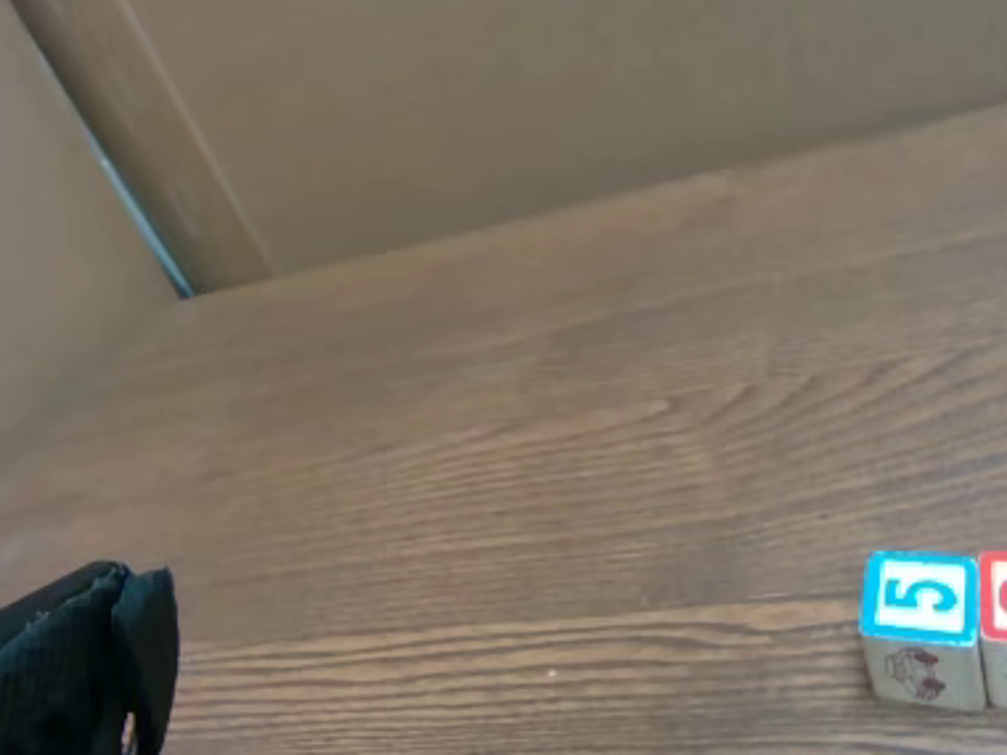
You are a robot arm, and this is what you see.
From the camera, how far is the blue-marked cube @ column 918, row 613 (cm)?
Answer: Roughly 23.7 cm
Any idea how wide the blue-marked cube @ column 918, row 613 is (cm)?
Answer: Roughly 3.0 cm
